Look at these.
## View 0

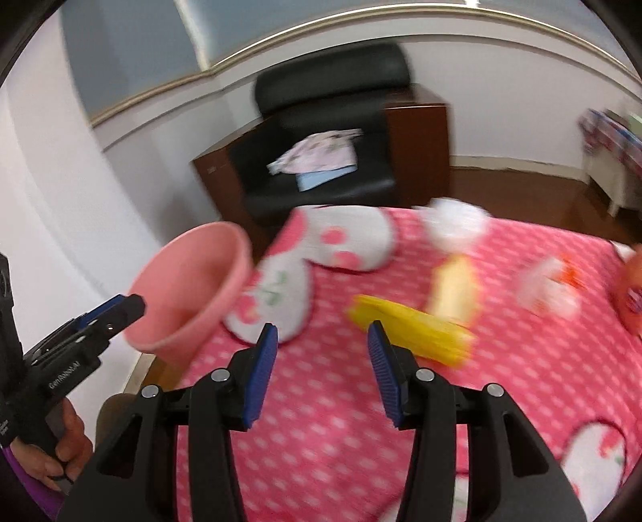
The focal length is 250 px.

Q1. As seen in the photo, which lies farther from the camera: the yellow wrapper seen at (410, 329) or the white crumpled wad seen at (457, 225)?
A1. The white crumpled wad

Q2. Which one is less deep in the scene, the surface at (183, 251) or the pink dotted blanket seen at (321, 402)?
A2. The pink dotted blanket seen at (321, 402)

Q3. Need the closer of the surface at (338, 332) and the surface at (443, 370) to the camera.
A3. The surface at (443, 370)

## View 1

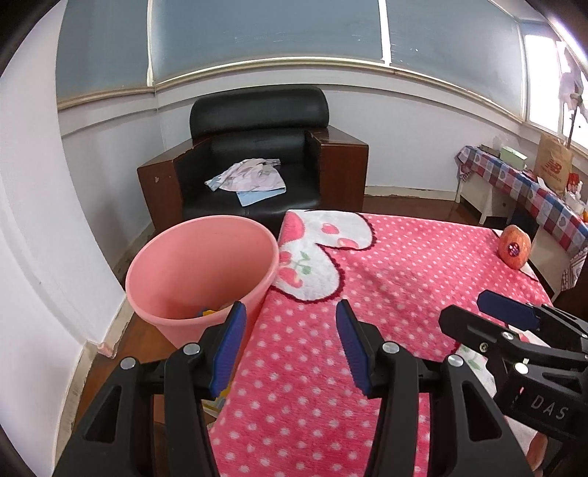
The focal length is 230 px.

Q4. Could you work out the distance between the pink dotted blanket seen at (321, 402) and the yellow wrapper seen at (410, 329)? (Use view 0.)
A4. 3 inches

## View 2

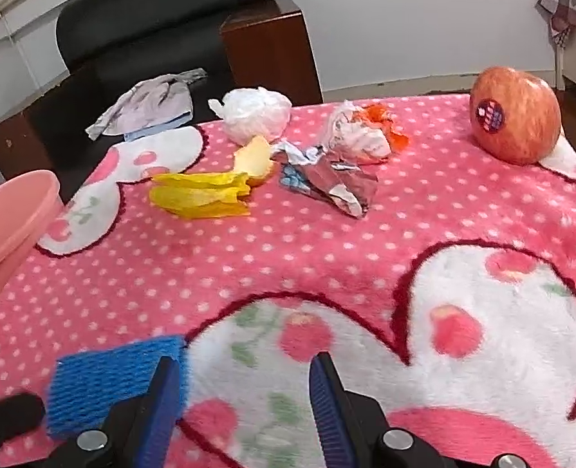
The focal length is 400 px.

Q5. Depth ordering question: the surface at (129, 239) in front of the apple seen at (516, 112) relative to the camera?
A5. No

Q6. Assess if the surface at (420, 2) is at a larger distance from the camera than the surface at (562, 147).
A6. Yes

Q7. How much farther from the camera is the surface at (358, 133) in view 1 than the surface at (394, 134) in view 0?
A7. 31 inches

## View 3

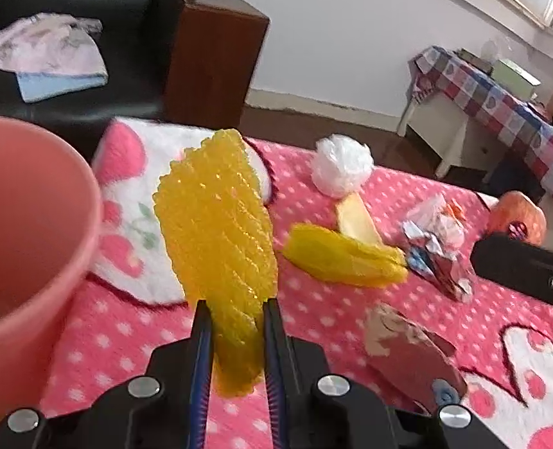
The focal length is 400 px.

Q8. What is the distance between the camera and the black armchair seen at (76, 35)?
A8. 31 inches

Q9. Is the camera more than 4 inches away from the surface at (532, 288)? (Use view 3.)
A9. Yes

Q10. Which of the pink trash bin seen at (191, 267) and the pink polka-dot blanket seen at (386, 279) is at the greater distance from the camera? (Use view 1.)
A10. The pink trash bin

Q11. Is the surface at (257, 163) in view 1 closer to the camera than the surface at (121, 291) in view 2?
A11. No

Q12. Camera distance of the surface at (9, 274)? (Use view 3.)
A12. 13 inches

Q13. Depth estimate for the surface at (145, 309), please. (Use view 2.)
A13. 10 inches

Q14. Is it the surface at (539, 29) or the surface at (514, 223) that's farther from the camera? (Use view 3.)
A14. The surface at (539, 29)

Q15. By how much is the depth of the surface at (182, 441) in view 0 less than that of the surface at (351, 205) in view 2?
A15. 4 inches

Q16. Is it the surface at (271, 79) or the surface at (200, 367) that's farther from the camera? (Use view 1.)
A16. The surface at (271, 79)

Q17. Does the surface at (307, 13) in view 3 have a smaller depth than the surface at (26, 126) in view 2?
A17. No

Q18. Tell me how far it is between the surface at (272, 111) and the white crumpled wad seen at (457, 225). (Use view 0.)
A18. 49 inches

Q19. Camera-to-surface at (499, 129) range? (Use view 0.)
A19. 39 inches

